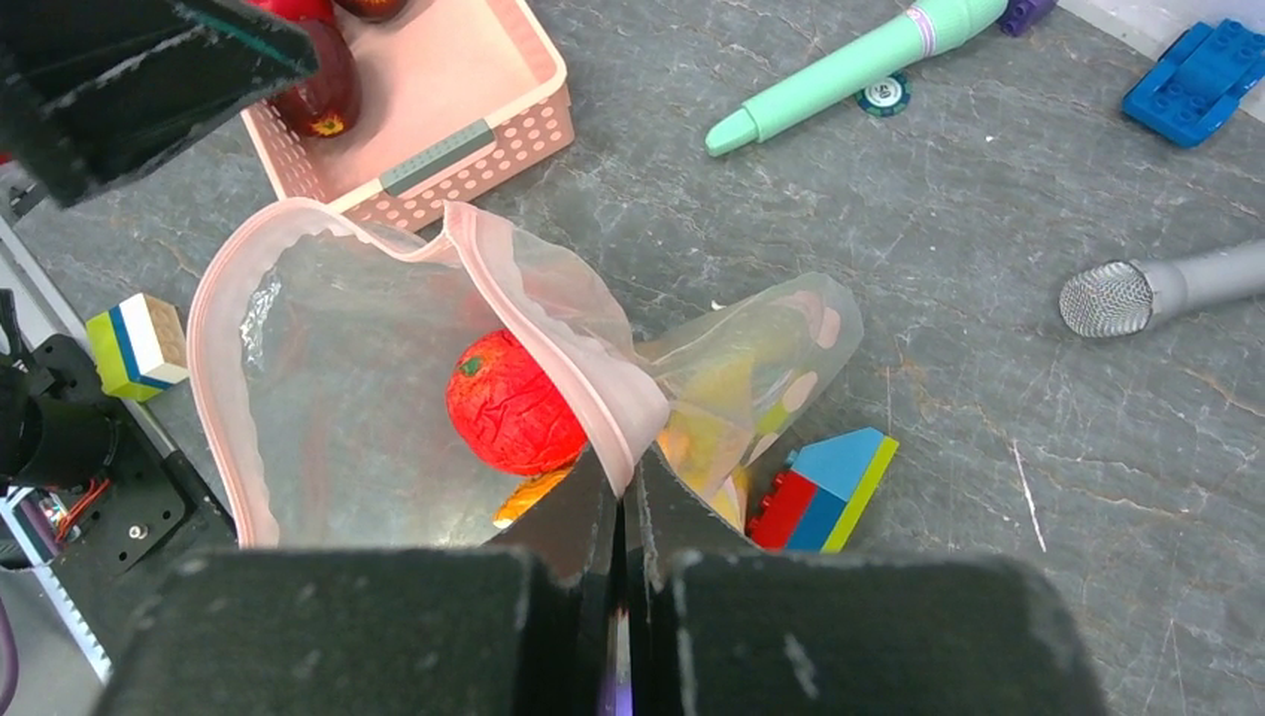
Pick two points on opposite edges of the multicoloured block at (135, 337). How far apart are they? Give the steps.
Physical size ≈ 7.2 cm
Edges: (124, 301), (153, 394)
Size in pixels = √((153 - 124)² + (394 - 301)²) = 97 px
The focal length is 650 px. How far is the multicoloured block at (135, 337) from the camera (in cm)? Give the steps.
Depth = focal length · physical size / size in pixels = 650 · 7.2 / 97 = 48.2 cm
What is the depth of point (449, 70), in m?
0.530
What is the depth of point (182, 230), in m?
0.528
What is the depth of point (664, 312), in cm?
45.9
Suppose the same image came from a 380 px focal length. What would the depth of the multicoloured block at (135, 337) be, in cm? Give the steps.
Depth = focal length · physical size / size in pixels = 380 · 7.2 / 97 = 28.2 cm
